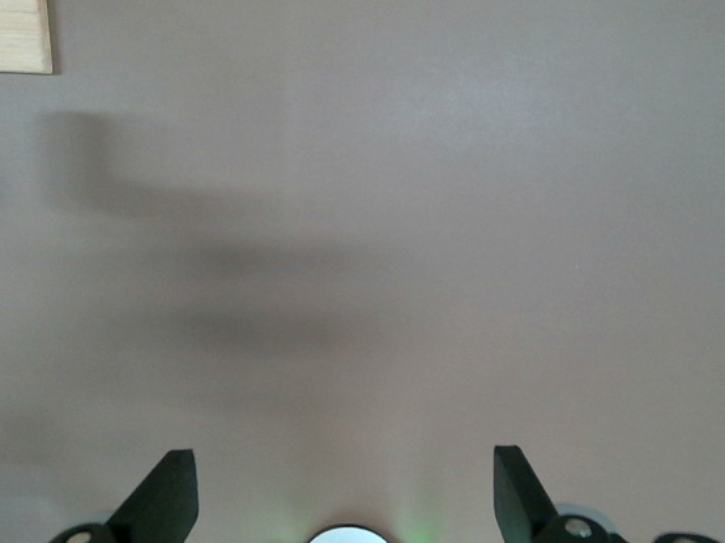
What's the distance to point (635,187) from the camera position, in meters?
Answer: 0.596 meters
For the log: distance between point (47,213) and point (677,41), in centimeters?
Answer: 78.0 centimeters
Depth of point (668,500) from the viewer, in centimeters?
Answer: 68.7 centimeters
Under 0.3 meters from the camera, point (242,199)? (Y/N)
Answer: N
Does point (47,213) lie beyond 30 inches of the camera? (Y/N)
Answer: N
